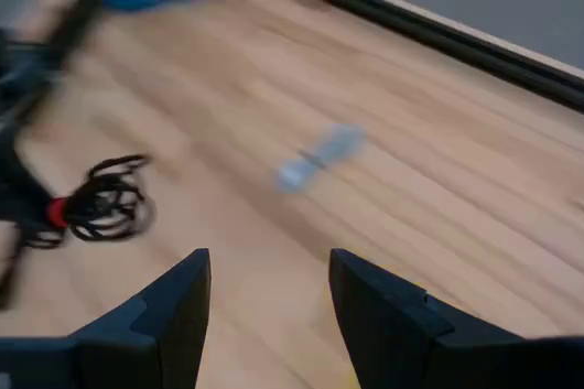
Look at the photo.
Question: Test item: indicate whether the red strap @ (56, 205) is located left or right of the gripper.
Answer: Hmm, left.

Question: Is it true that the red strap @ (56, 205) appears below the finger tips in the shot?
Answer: No.

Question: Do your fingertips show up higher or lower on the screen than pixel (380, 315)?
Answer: The fingertips are higher in the camera image.

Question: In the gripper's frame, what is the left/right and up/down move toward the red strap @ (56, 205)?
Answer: Go 153 millimetres to the left and 45 millimetres down.

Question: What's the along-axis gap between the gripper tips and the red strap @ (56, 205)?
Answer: I'd say 163 millimetres.

